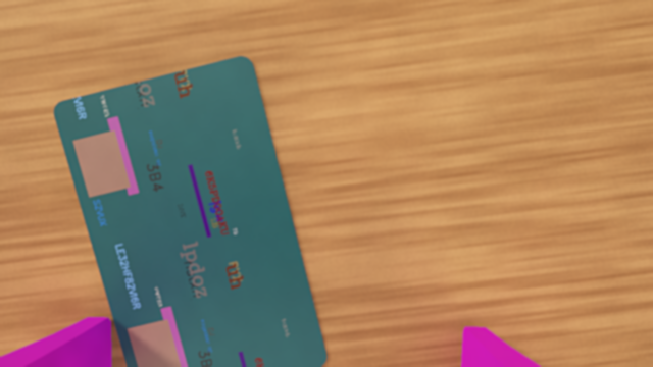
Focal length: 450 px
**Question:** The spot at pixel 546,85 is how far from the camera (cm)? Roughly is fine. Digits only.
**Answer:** 12

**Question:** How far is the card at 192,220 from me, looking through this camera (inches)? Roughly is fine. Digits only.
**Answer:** 5

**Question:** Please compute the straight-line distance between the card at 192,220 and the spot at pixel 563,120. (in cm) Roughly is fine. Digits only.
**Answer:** 10

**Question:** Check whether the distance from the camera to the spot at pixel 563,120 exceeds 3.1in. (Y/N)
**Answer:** Y.

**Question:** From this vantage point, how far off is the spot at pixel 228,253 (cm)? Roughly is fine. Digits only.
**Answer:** 12

